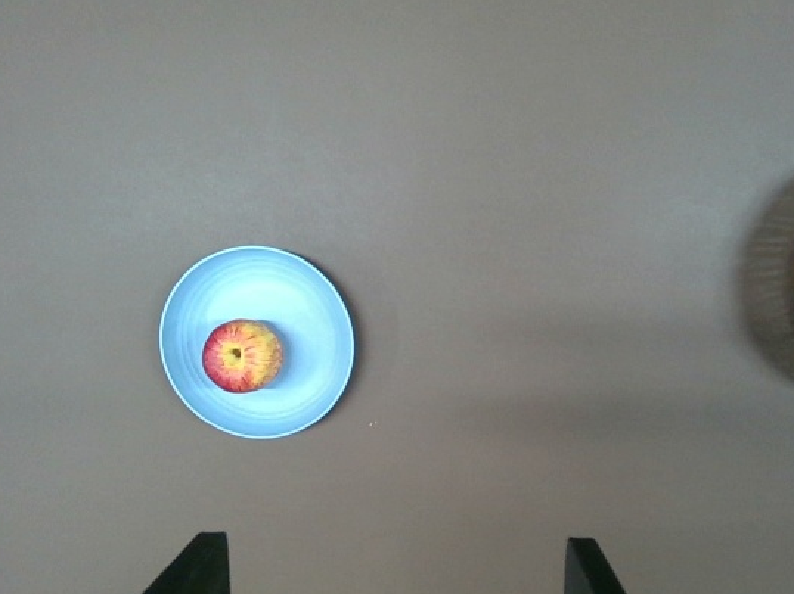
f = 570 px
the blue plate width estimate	199 millimetres
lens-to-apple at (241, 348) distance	545 millimetres
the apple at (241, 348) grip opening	74 millimetres
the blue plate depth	592 millimetres
